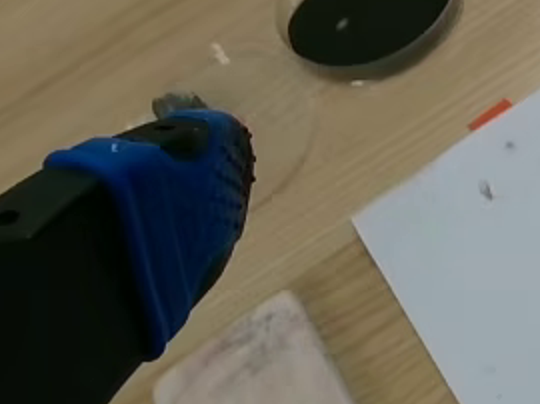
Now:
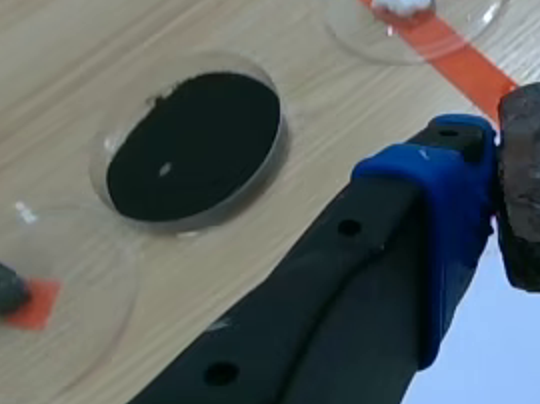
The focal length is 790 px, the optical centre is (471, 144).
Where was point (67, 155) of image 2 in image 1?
[252, 7]
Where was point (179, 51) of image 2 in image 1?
out of view
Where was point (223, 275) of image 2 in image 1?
[395, 120]
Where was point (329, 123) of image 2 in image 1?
out of view
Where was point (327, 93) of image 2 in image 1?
out of view
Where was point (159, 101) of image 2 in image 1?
out of view
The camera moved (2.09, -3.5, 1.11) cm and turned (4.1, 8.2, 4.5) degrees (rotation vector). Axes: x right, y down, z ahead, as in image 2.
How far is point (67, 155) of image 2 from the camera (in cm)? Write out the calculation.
Match in image 1: (252, 7)
Lens distortion: small
Corrected for the turn = (252, 7) rotated by (-4.1, -8.2, -4.5) degrees = (119, 82)
Shift in y = 82 − 155 = -73 px
Pixels from centre = 82 − 144 = -62 px
Depth = (focal length × move down − pixels from centre × move ahead) / shift = (790 × (-3.5) − (-62) × 1.11) / (-73) = (-2765 − (-68.82)) / (-73) = -2696.18 / (-73) = 36.9 cm
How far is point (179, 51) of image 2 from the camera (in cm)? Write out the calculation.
Match in image 1: out of view, so can't triangulate
Depth by eye ≈ 38.9 cm
